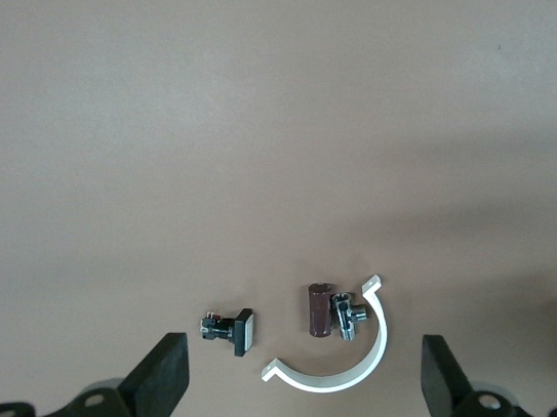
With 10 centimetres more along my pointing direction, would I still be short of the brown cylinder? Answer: yes
